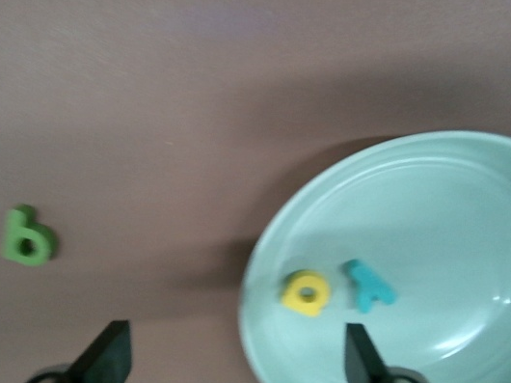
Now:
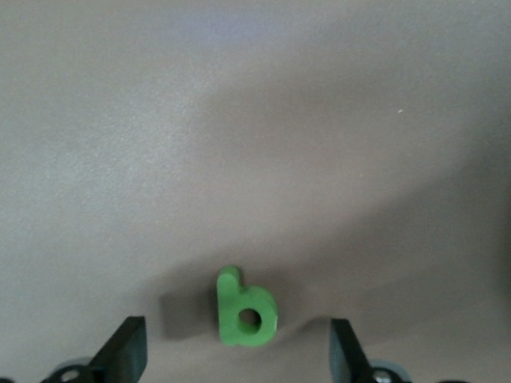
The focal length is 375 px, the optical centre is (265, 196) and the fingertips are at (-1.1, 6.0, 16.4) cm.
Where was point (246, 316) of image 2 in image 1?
[26, 243]
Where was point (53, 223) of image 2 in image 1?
out of view
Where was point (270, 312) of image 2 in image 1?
[46, 245]
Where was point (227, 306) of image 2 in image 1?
[10, 232]
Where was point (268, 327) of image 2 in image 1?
[42, 255]
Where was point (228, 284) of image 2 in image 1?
[16, 218]
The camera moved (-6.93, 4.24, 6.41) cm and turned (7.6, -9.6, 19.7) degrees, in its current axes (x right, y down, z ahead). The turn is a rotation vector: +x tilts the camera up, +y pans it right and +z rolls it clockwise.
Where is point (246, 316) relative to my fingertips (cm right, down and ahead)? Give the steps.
Match in image 1: (26, 243)
Lens distortion: small
Corrected for the turn = (26, 243) rotated by (-7.6, 9.6, -19.7) degrees = (134, 353)
Parallax in x = 134 − 246 = -112 px
Pixels from centre = 134 − 265 = -131 px
Depth = (focal length × move right − pixels from centre × move ahead) ÷ parallax = (375 × (-6.93) − (-131) × 6.41) ÷ (-112) = (-2598.75 − (-839.71)) ÷ (-112) = -1759.04 ÷ (-112) = 15.7 cm
Right of the camera = (x − centre x) × depth ÷ focal length = (246 − 265) × 15.7 ÷ 375 = -0.8 cm
Down from the camera = (y − centre y) × depth ÷ focal length = (316 − 196) × 15.7 ÷ 375 = 5.0 cm
Offset = (right, down, depth) − fingertips = (-0.8, 5.0, 15.7) − (-1.1, 6.0, 16.4) = (0.3, -1.0, -0.7) cm
Would closing now pinch that exact spot? yes
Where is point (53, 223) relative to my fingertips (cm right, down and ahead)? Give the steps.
Match in image 1: out of view, so can't triangulate
Depth by eye ≈ 15.7 cm
Right of the camera = (x − centre x) × depth ÷ focal length = (53 − 265) × 15.7 ÷ 375 = -8.9 cm
Down from the camera = (y − centre y) × depth ÷ focal length = (223 − 196) × 15.7 ÷ 375 = 1.1 cm
Offset = (right, down, depth) − fingertips = (-8.9, 1.1, 15.7) − (-1.1, 6.0, 16.4) = (-7.8, -4.9, -0.7) cm
Would closing now pinch that exact spot? no
